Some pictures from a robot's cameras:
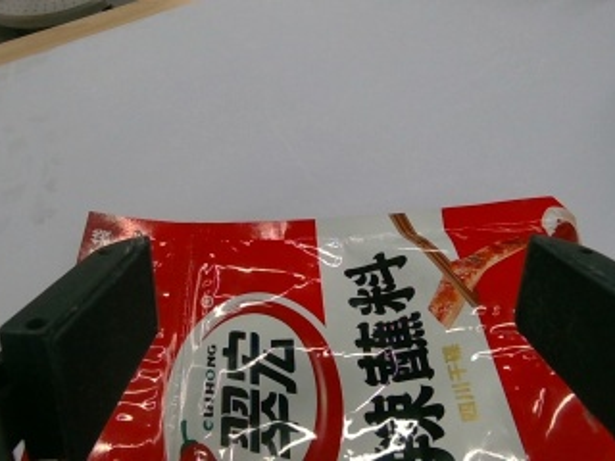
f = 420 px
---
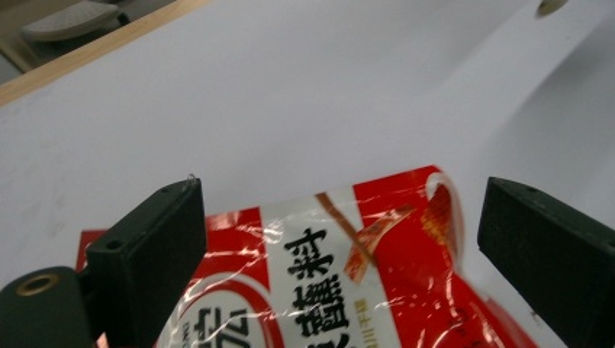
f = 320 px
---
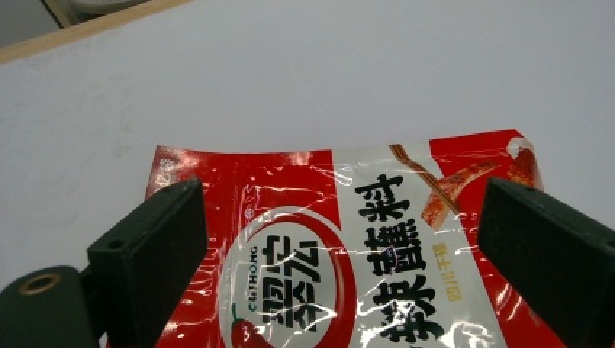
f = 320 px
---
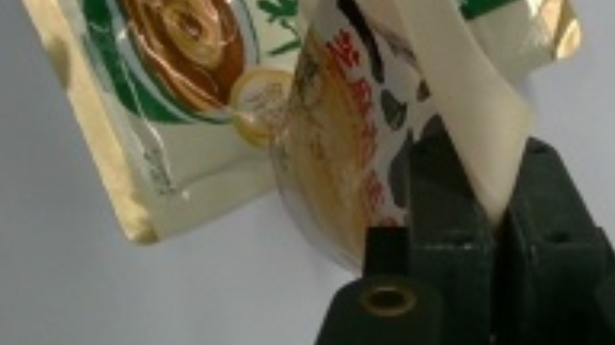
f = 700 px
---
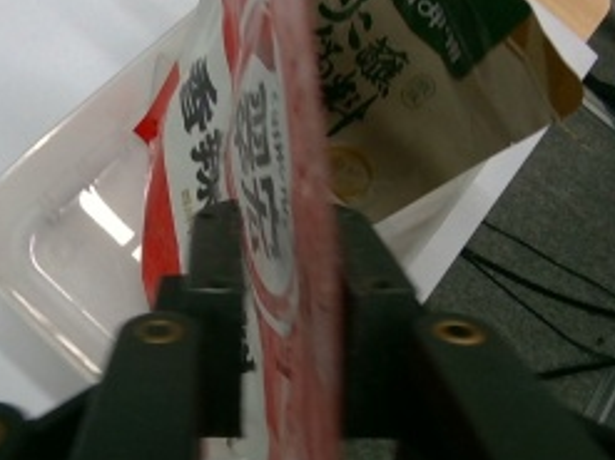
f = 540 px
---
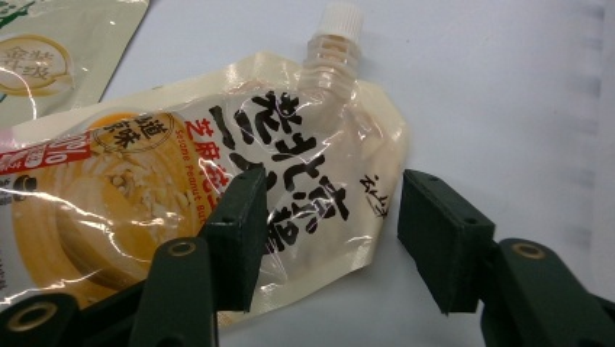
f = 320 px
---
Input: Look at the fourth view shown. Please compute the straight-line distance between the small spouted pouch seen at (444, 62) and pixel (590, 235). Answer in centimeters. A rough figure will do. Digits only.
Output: 3
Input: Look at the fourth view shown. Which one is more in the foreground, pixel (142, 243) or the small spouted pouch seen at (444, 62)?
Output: small spouted pouch seen at (444, 62)
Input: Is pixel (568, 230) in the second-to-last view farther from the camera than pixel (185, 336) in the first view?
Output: Yes
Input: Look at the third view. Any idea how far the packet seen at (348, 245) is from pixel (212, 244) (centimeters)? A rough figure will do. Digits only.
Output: 7
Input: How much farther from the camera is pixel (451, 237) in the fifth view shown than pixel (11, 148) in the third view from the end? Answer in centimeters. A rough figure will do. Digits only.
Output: 8
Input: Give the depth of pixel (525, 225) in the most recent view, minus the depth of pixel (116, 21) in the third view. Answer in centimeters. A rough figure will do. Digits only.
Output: -22
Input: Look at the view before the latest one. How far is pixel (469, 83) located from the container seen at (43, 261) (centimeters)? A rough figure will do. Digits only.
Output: 20
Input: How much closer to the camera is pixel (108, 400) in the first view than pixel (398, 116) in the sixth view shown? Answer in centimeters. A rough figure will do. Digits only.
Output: 6
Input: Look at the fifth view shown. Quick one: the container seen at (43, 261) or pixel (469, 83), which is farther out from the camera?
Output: container seen at (43, 261)
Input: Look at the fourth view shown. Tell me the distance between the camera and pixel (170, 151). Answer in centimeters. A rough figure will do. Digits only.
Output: 25
